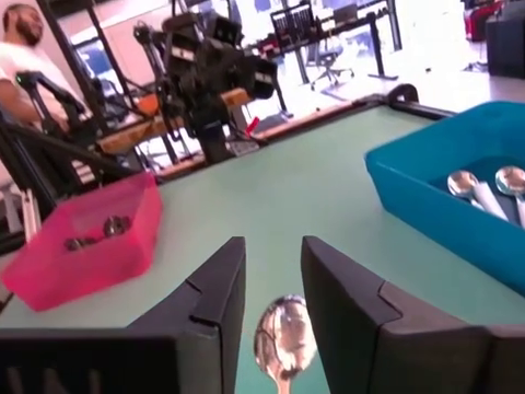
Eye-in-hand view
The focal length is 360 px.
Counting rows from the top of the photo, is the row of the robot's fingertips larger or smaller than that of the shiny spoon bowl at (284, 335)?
The row number is smaller for the robot's fingertips.
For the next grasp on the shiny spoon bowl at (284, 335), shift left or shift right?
Right, no doubt.
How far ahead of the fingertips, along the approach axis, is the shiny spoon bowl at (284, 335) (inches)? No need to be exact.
3 in forward.
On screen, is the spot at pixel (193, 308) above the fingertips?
No.
